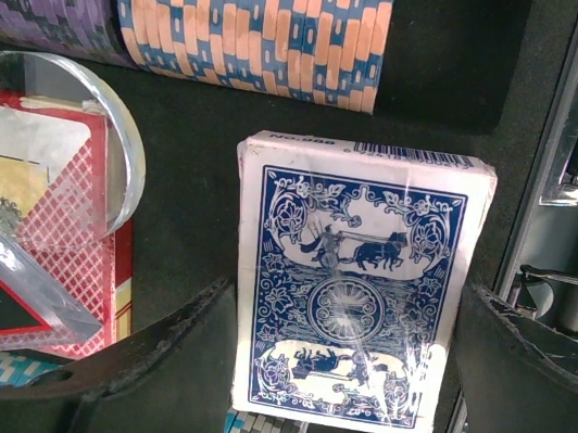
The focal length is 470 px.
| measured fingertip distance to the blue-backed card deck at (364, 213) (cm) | 3.7 |
